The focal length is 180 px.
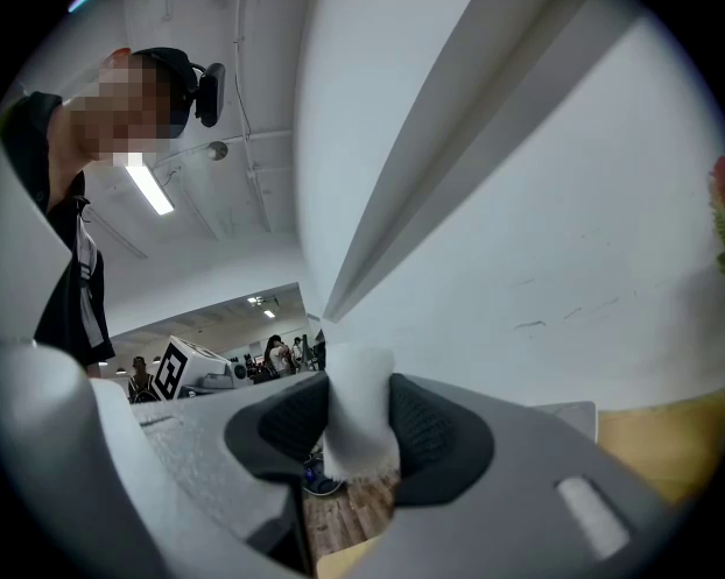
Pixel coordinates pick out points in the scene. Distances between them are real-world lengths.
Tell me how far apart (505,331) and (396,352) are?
2.308ft

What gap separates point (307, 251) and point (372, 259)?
1499 mm

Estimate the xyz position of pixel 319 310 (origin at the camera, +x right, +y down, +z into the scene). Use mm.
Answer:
(-639, 317, 2585)

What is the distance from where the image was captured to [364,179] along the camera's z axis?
1.760ft

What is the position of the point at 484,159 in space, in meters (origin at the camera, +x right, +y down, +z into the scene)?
(0.306, -0.324, 0.326)

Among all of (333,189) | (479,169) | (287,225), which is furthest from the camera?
(287,225)

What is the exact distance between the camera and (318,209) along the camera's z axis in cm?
118.4

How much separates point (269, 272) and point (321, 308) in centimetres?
105.7

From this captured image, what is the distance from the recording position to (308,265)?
8.343 feet

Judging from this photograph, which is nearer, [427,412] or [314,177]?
[427,412]

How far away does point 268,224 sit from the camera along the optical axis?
8.802ft

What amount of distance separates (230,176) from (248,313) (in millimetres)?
5194

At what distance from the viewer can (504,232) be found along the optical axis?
0.35 meters

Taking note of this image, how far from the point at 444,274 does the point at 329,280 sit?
1032mm

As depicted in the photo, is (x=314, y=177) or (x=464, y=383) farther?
(x=314, y=177)

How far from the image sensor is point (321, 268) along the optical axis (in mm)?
1637

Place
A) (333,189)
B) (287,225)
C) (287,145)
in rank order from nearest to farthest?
(333,189) → (287,145) → (287,225)

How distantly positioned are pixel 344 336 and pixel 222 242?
8.692 feet

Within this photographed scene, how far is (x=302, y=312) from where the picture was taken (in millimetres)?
6243

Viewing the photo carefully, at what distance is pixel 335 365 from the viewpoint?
0.345ft

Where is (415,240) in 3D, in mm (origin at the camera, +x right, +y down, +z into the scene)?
(207, -190, 655)

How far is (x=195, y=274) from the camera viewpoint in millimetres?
2182
